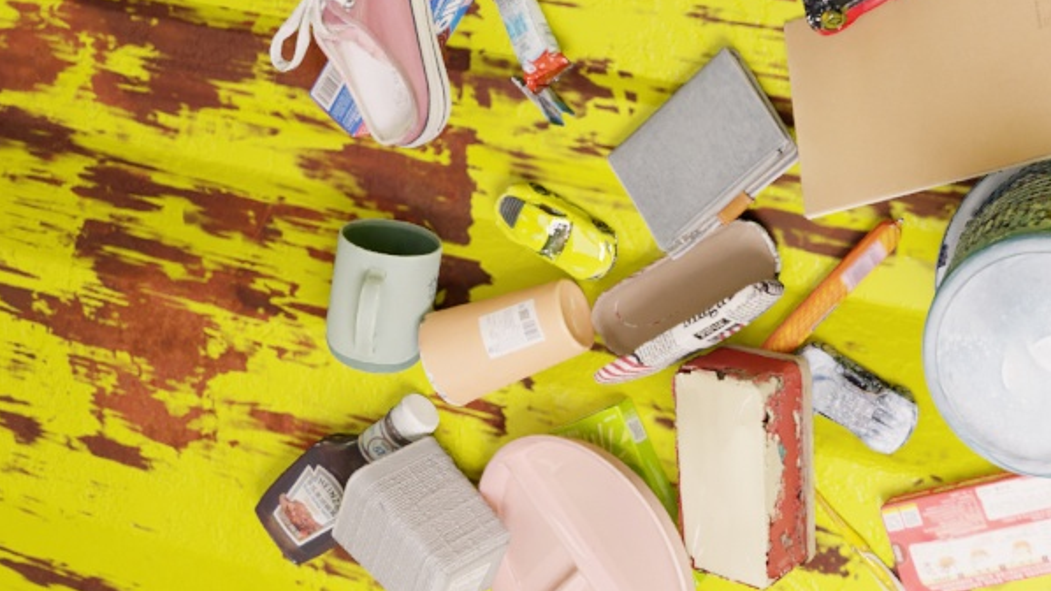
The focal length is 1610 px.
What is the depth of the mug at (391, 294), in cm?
127.9
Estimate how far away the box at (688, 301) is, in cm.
119.0
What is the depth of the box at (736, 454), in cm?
118.4
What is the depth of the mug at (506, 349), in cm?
126.1
